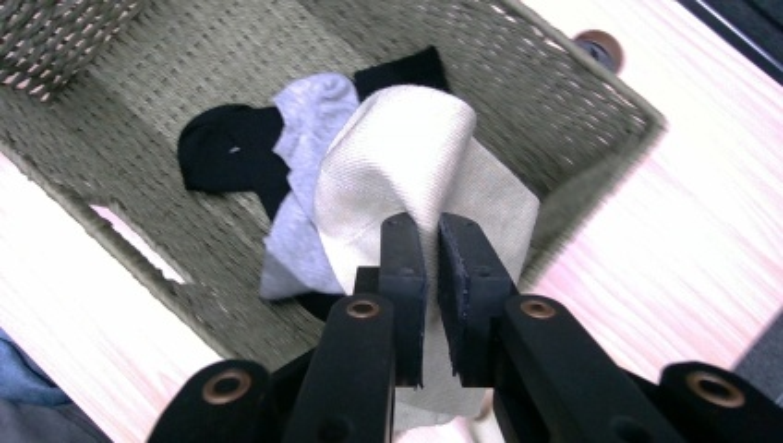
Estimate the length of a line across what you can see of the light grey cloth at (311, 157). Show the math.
Physical span ≈ 17.4 cm
Opposite edges: (301, 291), (318, 74)
Span in pixels = √((318 - 301)² + (291 - 74)²) = 218 px
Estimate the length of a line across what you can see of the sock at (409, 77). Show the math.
Physical span ≈ 7.2 cm
Opposite edges: (359, 93), (442, 68)
Span in pixels = √((442 - 359)² + (93 - 68)²) = 87 px
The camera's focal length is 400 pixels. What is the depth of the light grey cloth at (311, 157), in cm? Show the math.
Distance from the camera = focal length · physical span / span in pixels = 400 · 17.4 / 218 = 31.9 cm
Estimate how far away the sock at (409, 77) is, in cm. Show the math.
Distance from the camera = focal length · physical span / span in pixels = 400 · 7.2 / 87 = 33.1 cm
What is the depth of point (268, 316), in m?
0.312
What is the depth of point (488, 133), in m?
0.337
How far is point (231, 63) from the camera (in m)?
0.347
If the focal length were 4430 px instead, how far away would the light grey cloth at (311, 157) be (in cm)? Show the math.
Distance from the camera = focal length · physical span / span in pixels = 4430 · 17.4 / 218 = 353.6 cm
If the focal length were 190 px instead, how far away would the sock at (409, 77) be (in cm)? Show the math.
Distance from the camera = focal length · physical span / span in pixels = 190 · 7.2 / 87 = 15.7 cm
